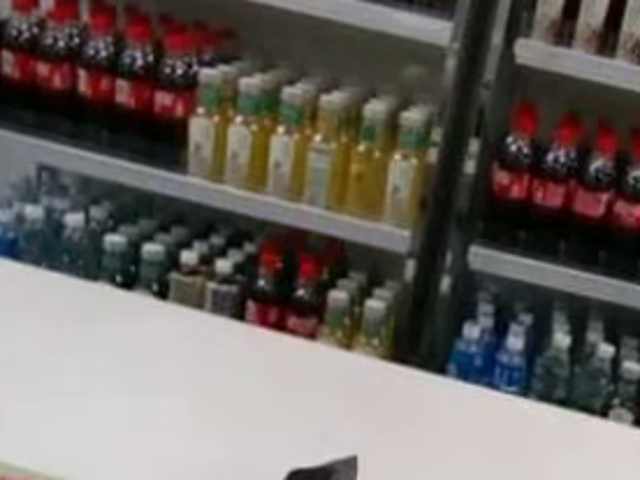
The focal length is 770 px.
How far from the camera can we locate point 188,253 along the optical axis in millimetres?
1519

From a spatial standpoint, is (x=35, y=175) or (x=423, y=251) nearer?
(x=423, y=251)

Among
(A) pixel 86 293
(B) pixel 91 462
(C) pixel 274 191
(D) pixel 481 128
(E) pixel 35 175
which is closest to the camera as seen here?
(B) pixel 91 462

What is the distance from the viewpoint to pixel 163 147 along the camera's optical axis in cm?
151.4

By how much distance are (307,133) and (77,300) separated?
79.1 centimetres

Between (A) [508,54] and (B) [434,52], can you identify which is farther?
(B) [434,52]

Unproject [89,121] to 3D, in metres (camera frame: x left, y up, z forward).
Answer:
(0.403, 0.210, 1.543)

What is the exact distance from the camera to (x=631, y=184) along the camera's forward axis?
125.9 centimetres

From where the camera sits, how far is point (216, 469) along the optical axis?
1.574 feet

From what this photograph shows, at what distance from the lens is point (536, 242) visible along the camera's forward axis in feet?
4.363

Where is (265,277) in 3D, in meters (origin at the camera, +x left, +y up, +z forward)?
(0.093, -0.070, 1.475)

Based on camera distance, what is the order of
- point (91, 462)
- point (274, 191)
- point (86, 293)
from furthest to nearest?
1. point (274, 191)
2. point (86, 293)
3. point (91, 462)

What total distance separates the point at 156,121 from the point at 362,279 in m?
0.470

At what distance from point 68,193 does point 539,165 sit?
39.69 inches

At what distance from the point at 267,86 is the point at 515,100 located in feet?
1.554

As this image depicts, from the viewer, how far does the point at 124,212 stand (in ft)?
5.591

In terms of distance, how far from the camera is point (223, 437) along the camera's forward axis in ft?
1.688

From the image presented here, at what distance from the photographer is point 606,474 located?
1.701ft

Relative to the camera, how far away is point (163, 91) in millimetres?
1476

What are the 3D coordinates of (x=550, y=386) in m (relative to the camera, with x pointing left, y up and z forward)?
(-0.417, -0.265, 1.339)

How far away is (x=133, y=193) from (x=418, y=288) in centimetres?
74.2

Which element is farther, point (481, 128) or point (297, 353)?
point (481, 128)

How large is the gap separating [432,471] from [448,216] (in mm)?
795
